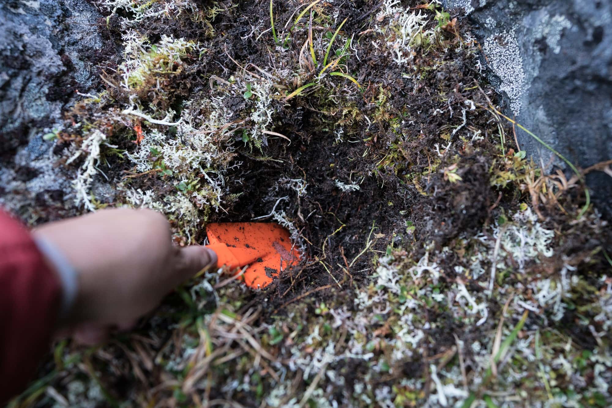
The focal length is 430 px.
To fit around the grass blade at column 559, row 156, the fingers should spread 0.3 cm.
